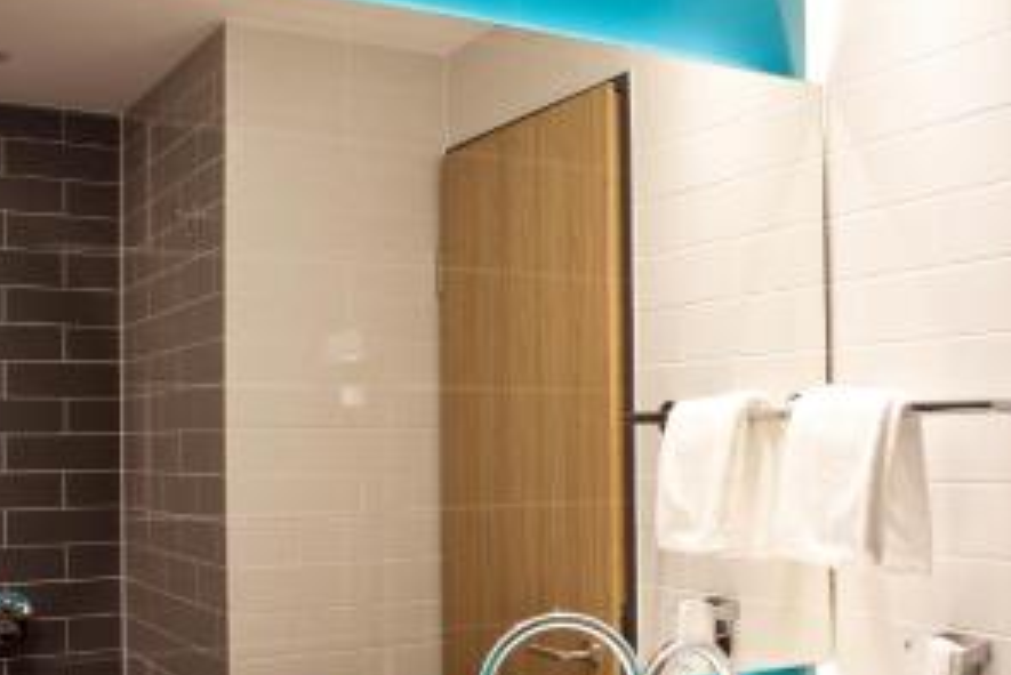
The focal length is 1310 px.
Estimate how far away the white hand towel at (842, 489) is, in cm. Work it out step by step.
Edges: (851, 386), (851, 566)
Actual span ~ 24.3 cm
Span in pixels = 566 - 386 = 180 px
Distance = focal length * actual span / span in pixels = 1310 * 24.3 / 180 = 176.8 cm
